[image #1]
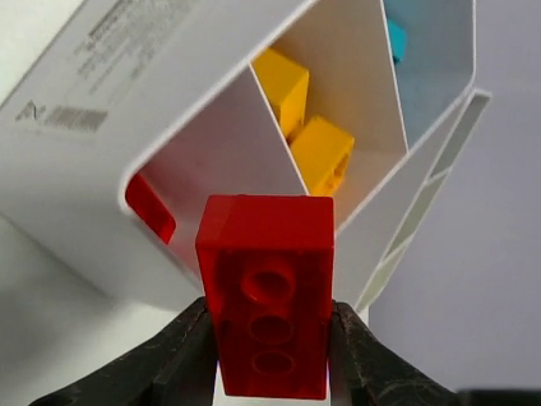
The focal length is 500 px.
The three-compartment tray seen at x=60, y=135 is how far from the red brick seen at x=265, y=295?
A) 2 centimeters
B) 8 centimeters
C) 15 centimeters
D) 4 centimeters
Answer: B
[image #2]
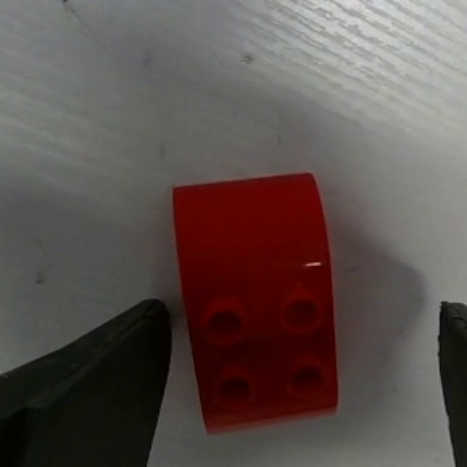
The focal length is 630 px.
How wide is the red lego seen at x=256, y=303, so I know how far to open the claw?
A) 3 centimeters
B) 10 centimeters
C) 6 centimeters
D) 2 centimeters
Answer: A
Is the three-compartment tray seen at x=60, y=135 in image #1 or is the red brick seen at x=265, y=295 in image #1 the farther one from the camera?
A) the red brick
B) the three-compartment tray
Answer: B
